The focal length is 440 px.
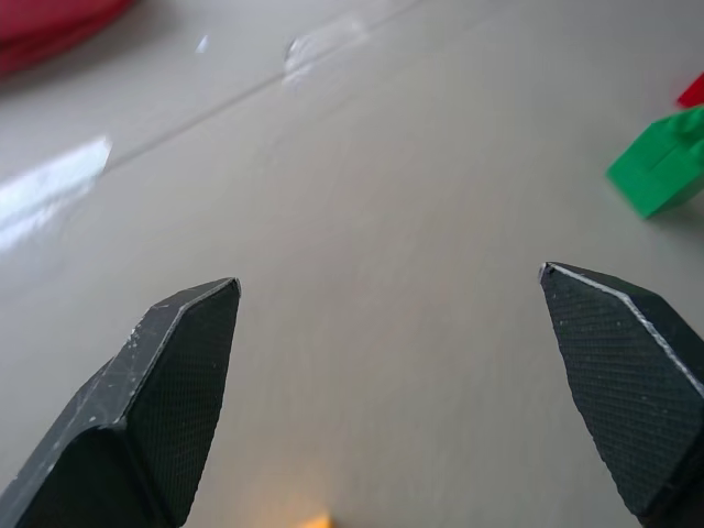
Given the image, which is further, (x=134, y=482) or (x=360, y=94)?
(x=360, y=94)

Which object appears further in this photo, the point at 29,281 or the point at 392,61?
the point at 392,61

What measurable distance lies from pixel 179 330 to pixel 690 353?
0.251ft

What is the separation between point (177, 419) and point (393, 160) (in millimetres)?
188

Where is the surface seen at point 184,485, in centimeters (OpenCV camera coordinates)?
(-2.7, 3.5, 6.9)

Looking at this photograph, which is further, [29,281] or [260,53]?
[260,53]

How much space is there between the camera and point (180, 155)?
22.8 centimetres

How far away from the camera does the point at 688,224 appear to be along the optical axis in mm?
214

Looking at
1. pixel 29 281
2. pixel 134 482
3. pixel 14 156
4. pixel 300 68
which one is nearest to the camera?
pixel 134 482

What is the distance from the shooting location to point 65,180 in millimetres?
218

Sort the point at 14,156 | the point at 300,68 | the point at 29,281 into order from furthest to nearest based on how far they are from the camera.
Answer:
the point at 300,68, the point at 14,156, the point at 29,281

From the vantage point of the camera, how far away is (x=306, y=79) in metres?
0.259

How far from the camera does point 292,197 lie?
217mm

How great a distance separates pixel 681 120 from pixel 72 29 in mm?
337

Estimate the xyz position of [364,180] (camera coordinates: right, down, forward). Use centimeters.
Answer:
(0.6, -4.4, 22.3)

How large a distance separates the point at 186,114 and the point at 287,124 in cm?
5.7

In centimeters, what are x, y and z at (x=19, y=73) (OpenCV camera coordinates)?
(-19.4, -11.3, 24.9)

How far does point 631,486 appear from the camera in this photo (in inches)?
2.70

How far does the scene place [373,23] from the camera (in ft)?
0.934

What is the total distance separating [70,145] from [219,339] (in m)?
0.204

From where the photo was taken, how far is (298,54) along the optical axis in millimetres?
269

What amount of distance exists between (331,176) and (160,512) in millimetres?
182

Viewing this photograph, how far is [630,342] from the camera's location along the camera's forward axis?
2.76 inches
